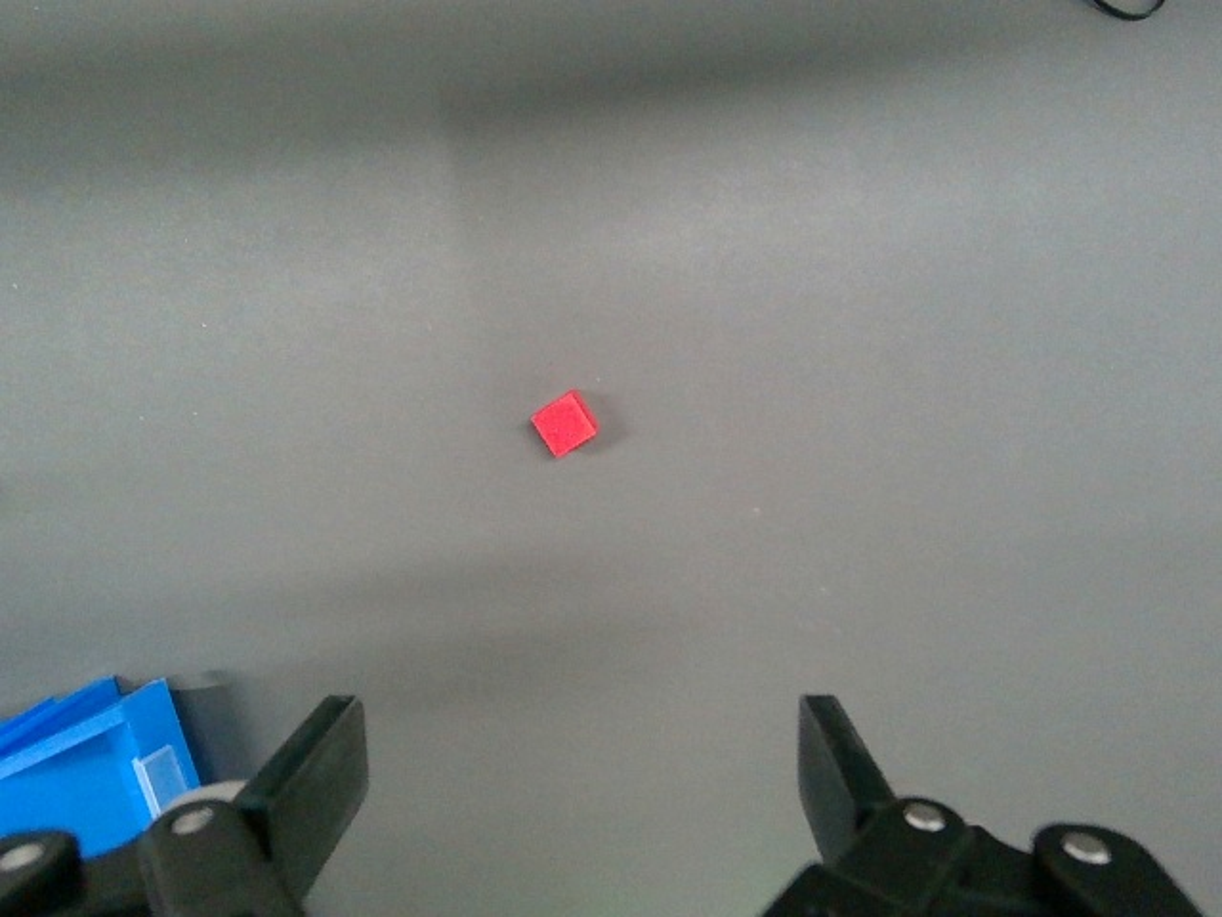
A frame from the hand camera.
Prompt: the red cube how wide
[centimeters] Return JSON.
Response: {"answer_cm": 4.6}

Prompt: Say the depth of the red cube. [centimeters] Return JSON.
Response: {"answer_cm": 57.0}

